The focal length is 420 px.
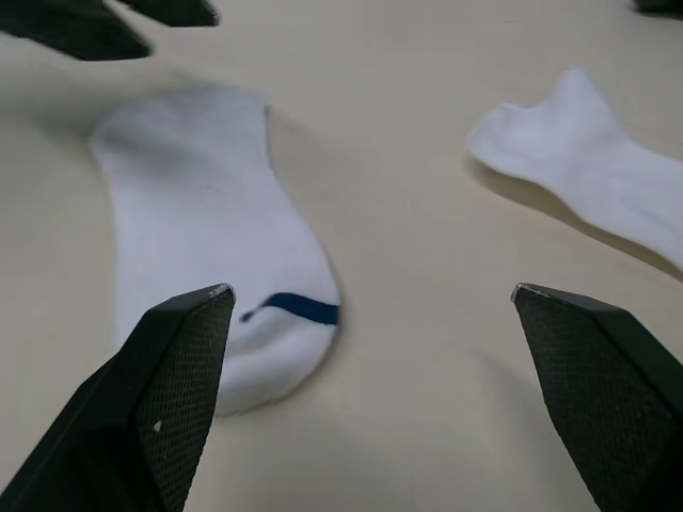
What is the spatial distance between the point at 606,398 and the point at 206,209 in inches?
6.68

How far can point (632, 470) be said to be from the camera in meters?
0.062

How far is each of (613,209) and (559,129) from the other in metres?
0.064

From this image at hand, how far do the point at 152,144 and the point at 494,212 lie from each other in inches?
7.23

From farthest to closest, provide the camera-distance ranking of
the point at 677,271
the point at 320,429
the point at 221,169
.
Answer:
1. the point at 221,169
2. the point at 677,271
3. the point at 320,429

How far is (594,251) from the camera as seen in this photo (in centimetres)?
17.3

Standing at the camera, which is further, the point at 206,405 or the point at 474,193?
the point at 474,193

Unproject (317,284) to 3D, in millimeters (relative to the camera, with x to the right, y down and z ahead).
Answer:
(-9, 12, 162)

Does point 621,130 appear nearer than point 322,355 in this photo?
No

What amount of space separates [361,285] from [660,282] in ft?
0.388

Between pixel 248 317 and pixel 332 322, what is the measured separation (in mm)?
30

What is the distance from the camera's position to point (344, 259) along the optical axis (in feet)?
0.562

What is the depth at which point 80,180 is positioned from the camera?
0.211 metres

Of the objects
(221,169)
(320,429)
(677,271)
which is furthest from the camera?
(221,169)

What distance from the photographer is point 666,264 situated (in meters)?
0.169

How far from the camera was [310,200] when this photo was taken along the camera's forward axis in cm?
19.7

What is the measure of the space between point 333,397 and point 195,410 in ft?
0.207

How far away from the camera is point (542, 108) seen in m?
0.243

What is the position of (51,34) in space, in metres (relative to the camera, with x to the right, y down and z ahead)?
(-0.123, -0.094, 0.177)

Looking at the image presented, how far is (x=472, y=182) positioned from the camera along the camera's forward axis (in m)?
0.204

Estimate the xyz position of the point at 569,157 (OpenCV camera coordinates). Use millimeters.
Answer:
(119, -50, 215)

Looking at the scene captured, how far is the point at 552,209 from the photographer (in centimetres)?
19.1

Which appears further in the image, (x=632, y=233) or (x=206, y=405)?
(x=632, y=233)
